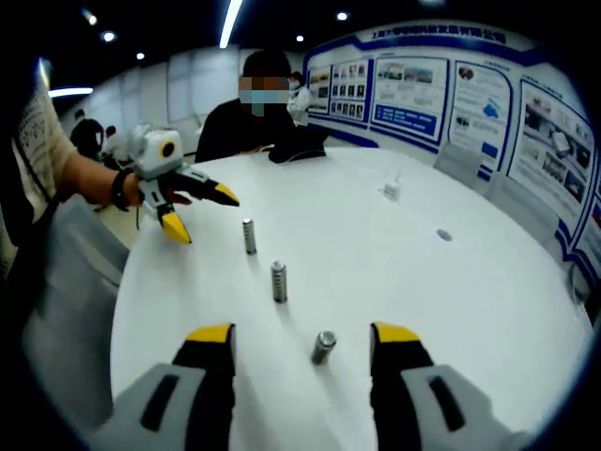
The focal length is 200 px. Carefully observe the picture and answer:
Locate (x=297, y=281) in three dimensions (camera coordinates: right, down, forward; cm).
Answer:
(-0.8, 6.1, 24.3)

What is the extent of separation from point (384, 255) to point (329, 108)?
146.21 inches

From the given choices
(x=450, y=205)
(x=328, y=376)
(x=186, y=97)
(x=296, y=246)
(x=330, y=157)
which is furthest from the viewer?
(x=186, y=97)

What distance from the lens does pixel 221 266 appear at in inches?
10.02

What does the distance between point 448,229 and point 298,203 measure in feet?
1.127

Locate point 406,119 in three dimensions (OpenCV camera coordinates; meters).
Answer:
(1.217, -1.340, 1.854)

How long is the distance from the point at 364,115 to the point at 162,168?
2.966 meters

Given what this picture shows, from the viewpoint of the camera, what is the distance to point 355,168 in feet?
2.076

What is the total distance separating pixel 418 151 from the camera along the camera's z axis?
6.161 ft

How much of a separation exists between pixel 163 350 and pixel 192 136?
455.0 cm

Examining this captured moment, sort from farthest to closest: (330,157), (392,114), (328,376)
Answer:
(392,114) > (330,157) > (328,376)

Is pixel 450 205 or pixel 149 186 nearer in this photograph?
pixel 149 186

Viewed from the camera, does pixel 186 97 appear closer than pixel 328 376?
No

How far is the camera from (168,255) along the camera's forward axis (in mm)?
262

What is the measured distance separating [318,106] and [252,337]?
4.205 metres

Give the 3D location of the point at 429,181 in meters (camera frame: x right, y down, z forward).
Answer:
(0.471, -0.189, 0.617)

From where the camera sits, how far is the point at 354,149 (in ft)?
2.919

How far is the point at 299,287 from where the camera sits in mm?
236

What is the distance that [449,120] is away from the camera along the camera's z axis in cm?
135.0

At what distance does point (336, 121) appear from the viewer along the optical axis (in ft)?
10.089

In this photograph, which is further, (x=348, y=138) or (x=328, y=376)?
(x=348, y=138)

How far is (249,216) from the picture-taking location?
0.360m

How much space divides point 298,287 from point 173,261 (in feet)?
0.635
